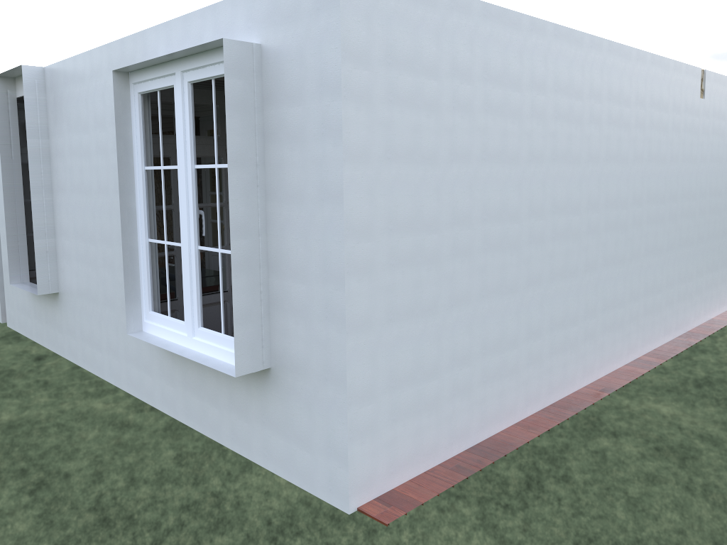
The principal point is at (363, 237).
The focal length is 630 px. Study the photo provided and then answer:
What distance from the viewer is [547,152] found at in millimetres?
4807

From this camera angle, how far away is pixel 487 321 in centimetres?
438

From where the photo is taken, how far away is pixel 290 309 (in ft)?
12.3

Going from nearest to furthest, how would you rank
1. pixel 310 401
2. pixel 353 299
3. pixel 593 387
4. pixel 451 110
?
pixel 353 299
pixel 310 401
pixel 451 110
pixel 593 387

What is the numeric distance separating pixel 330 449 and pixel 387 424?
1.21 feet

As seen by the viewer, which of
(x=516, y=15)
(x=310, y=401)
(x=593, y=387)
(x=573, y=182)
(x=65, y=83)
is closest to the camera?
(x=310, y=401)

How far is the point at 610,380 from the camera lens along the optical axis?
5646 mm

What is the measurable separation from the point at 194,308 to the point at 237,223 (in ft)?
3.13

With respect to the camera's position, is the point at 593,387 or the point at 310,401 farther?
the point at 593,387

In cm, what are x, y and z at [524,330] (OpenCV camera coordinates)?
(121, 70, 474)

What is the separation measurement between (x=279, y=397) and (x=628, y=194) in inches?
152

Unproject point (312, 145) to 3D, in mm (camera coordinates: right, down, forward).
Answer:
(-282, -512, 3490)

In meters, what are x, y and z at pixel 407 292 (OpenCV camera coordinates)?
(0.26, 0.33, 3.76)

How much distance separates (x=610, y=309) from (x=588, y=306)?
467 mm

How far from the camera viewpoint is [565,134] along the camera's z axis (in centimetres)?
498

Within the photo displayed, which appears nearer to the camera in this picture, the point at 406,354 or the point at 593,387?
the point at 406,354

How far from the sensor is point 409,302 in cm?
378

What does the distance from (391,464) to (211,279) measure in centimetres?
310

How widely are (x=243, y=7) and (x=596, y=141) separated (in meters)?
3.16

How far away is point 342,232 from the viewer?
3377 mm

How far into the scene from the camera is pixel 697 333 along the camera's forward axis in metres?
7.18

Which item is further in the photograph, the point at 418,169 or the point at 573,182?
the point at 573,182

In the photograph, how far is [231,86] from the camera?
11.9ft
